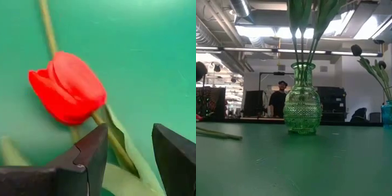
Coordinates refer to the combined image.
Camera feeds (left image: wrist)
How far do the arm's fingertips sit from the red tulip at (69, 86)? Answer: About 4.5 centimeters.
